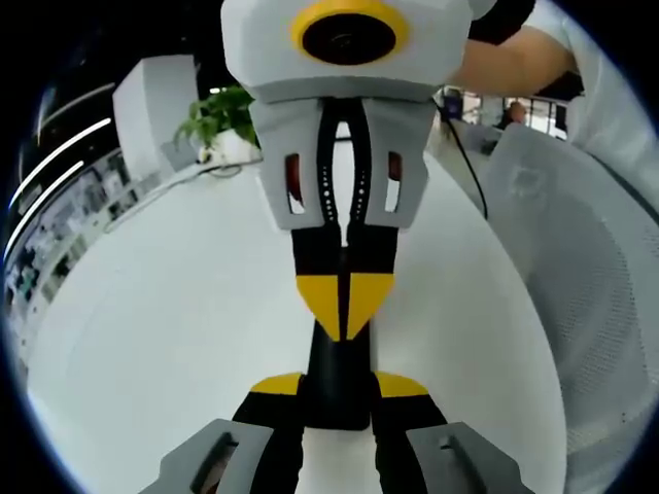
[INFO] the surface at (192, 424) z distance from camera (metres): 0.096
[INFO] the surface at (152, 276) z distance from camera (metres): 0.222
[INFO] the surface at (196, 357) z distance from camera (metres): 0.139
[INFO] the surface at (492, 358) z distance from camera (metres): 0.120
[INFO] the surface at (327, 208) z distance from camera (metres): 0.097
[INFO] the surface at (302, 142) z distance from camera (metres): 0.082
